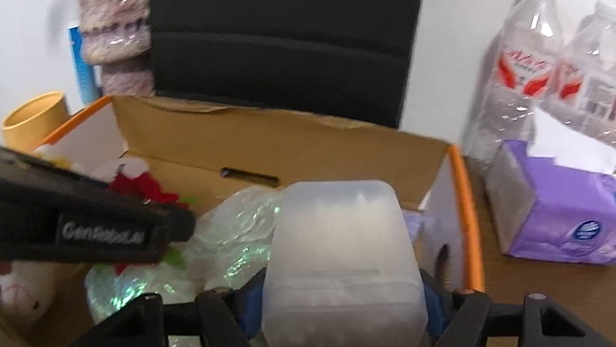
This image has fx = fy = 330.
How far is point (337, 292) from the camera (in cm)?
10.6
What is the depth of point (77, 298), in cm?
17.2
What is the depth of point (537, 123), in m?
0.249
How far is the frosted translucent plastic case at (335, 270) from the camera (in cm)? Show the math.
Real span ≈ 5.5 cm
Edge pixels: (265, 273), (418, 268)
Apparent span = √((418 - 265)² + (273 - 268)²) = 153 px
Depth = focal length × real span / apparent span = 330 × 5.5 / 153 = 11.9 cm
